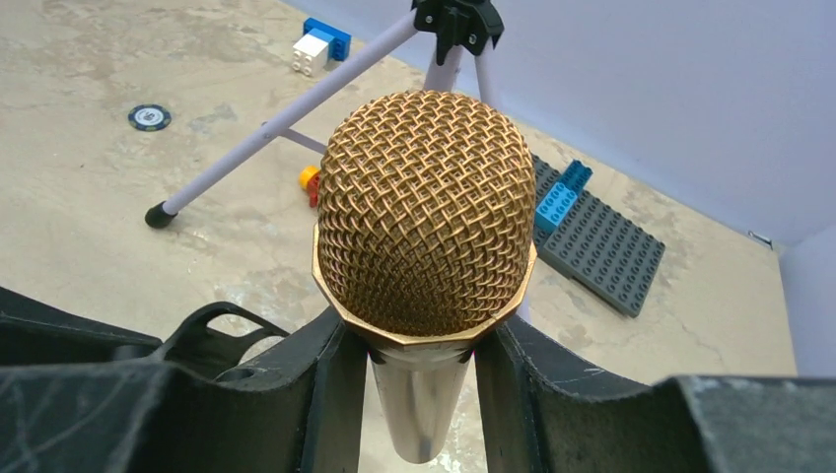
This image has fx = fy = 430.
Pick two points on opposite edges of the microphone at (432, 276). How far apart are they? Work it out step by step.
True size ≈ 4.8 cm
Endpoints: (313, 276), (529, 276)
Size in the image = 529 - 313 = 216 px
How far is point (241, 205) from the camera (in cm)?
43.6
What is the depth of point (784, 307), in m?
0.569
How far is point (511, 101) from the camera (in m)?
0.646
